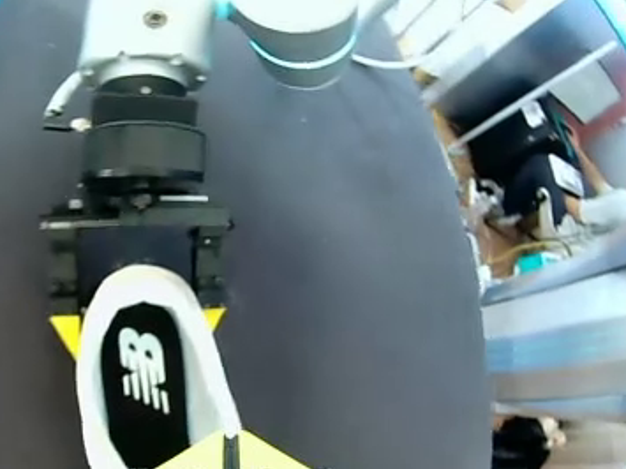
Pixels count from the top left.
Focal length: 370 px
**Question:** Quick one: depth of the surface at [348, 9]?
a) 13.4in
b) 9.6in
c) 18.8in
**Answer:** b)

**Question:** Quick one: depth of the surface at [420, 194]?
a) 18.9in
b) 6.8in
c) 31.4in
d) 11.3in
**Answer:** a)

**Question:** Quick one: depth of the surface at [311, 459]?
a) 1.1in
b) 2.5in
c) 5.3in
d) 11.4in
**Answer:** d)

**Question:** Quick one: depth of the surface at [67, 270]?
a) 8.0in
b) 17.0in
**Answer:** a)

**Question:** Quick one: depth of the surface at [535, 182]?
a) 63.6in
b) 41.0in
**Answer:** a)

**Question:** Quick one: depth of the surface at [311, 193]?
a) 15.3in
b) 10.7in
c) 21.9in
d) 7.5in
**Answer:** a)

**Question:** how far is it the surface at [535, 182] to the surface at [420, 194]
a) 128.5in
b) 59.7in
c) 596.0in
d) 276.8in
**Answer:** b)

**Question:** Is it more than 20in from the camera to the surface at [196, 143]?
a) Yes
b) No
**Answer:** b)

